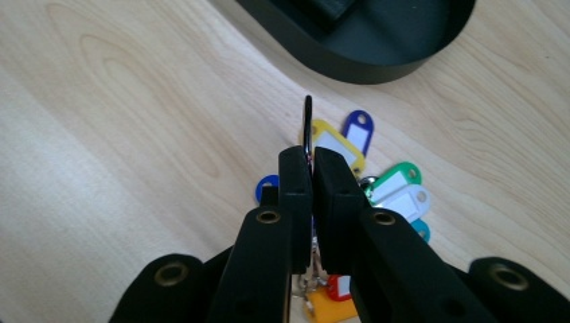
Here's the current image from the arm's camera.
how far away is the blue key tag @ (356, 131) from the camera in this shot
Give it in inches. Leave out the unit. 7.7
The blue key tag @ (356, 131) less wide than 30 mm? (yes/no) yes
